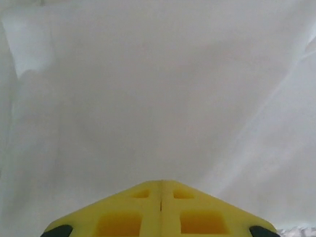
How do I get my jaws over to the white t-shirt located at 160,83? Need all three directions.
right 0.0 cm, up 0.7 cm and forward 7.6 cm

